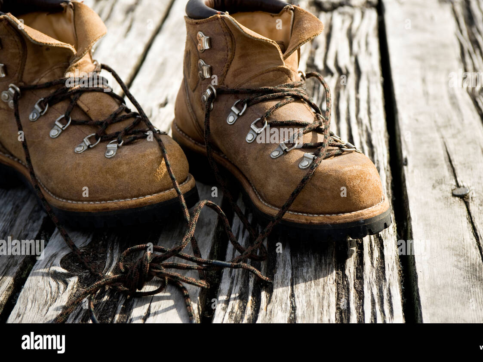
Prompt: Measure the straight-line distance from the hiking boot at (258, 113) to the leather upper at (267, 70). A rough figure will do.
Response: Looks like 5 centimeters.

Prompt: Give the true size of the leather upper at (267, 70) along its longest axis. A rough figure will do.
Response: 27 centimeters, roughly.

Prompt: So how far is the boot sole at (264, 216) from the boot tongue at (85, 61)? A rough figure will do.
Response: Around 29 centimeters, point to point.

